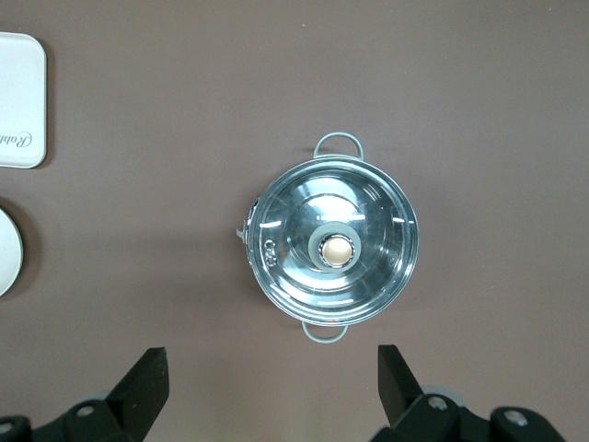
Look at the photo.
What is the distance between point (x=149, y=302) and point (x=97, y=388), measured point to point? Measure in cm. 19.9 cm
In this image, is point (x=194, y=79) over 30 cm away from the camera? yes
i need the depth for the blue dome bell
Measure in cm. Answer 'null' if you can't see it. null
